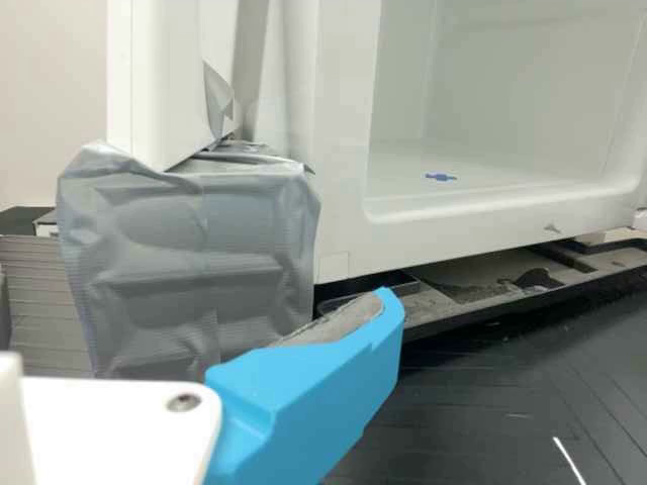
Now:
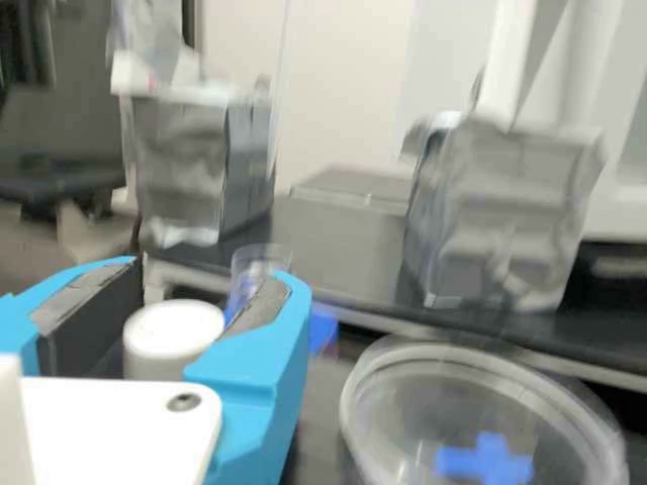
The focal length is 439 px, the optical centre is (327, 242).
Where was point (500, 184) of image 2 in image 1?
[173, 255]
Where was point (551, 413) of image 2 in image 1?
out of view
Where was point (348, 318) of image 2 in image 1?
out of view
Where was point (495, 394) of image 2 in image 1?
out of view
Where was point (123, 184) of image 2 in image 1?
out of view
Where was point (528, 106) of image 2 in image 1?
[258, 111]
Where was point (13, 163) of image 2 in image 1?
out of view
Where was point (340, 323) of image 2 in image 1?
out of view
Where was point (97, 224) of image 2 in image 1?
out of view
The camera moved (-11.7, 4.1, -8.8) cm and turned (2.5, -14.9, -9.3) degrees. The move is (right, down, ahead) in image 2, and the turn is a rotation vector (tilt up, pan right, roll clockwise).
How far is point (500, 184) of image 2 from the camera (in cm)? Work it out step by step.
In image 1: (173, 255)
Lens distortion: small
Corrected for the turn = (173, 255) rotated by (-2.5, 14.9, 9.3) degrees = (291, 258)
Parallax in x = 291 - 500 = -209 px
Pixels from centre = 291 - 327 = -36 px
Depth = (focal length * move right - pixels from centre * move ahead) / parallax = (439 * (-11.7) - (-36) * (-8.8)) / (-209) = (-5136.3 - 316.8) / (-209) = -5453.1 / (-209) = 26.1 cm
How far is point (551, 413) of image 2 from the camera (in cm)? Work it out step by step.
In image 1: out of view, so can't triangulate
Depth: about 18.3 cm
